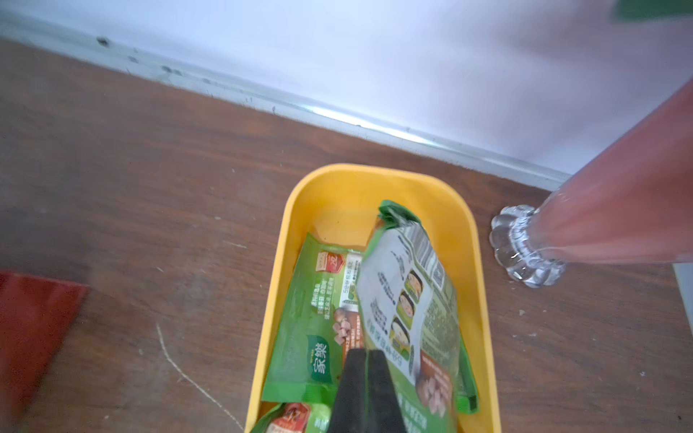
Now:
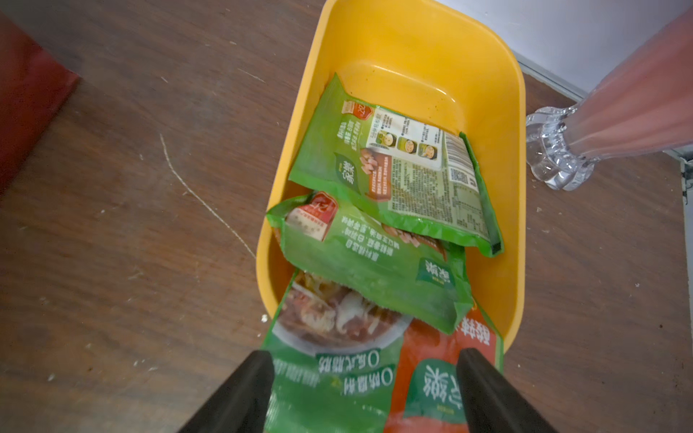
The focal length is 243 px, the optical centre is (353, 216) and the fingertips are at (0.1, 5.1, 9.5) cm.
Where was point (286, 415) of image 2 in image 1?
out of view
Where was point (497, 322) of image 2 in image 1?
out of view
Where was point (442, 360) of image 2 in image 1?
out of view
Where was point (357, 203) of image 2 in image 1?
[328, 398]
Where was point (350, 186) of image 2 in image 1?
[321, 379]
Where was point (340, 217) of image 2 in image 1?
[313, 421]
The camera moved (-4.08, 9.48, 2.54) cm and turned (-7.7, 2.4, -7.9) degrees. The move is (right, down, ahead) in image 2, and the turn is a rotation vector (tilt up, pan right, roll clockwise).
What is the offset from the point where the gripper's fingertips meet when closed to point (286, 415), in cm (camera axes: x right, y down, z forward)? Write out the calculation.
Same point in image 1: out of view, so can't triangulate
Depth ≈ 10.5 cm
Right of the camera ≈ -2.9 cm
Down from the camera ≈ 8.0 cm
Offset = (right, down, depth) - fingertips = (-2.9, 8.0, 10.5) - (0.1, 5.1, 9.5) = (-3.0, 2.9, 1.0) cm
Between the fingers? no
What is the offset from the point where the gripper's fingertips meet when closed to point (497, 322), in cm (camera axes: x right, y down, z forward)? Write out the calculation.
Same point in image 1: out of view, so can't triangulate
Depth ≈ 15.8 cm
Right of the camera ≈ 9.4 cm
Down from the camera ≈ 6.4 cm
Offset = (right, down, depth) - fingertips = (9.4, 6.4, 15.8) - (0.1, 5.1, 9.5) = (9.3, 1.3, 6.3) cm
Between the fingers? no
